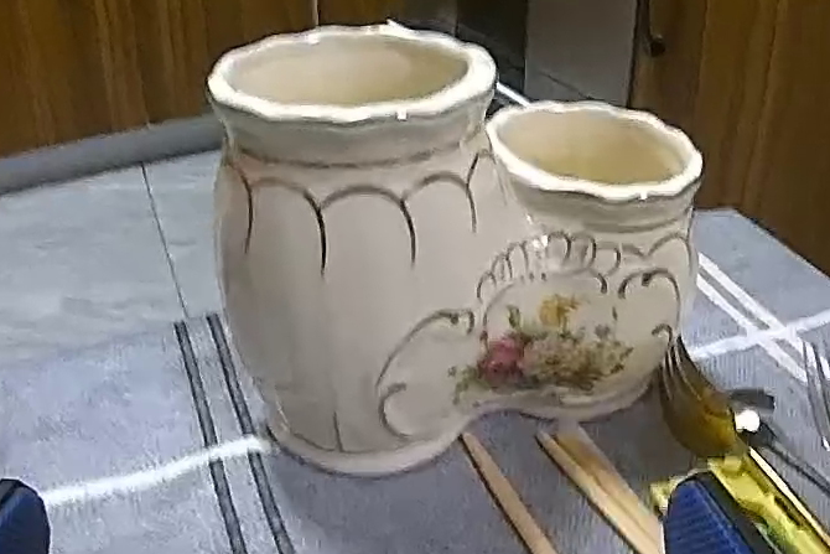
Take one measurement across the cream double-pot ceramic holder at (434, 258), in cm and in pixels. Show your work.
Physical span ≈ 13.4 cm
Edge pixels: (450, 38), (470, 425)
Apparent span = √((470 − 450)² + (425 − 38)²) = 388 px
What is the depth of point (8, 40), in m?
1.445
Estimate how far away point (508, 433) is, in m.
0.278
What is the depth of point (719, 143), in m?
0.622
